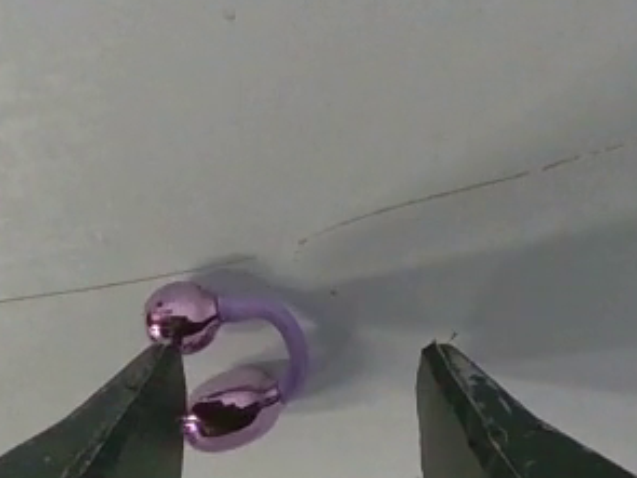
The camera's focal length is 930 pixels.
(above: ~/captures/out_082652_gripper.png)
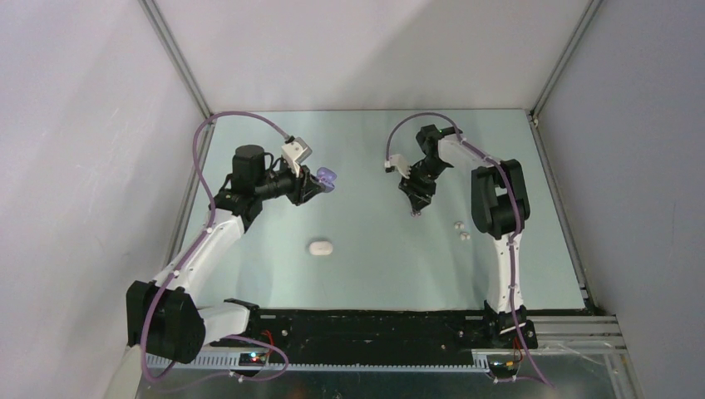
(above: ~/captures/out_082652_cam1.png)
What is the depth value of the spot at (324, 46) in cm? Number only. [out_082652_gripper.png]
13.7
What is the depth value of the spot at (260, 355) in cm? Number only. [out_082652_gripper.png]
16.4
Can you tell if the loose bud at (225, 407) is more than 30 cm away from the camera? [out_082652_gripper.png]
no
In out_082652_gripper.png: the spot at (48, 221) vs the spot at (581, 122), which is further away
spot at (48, 221)
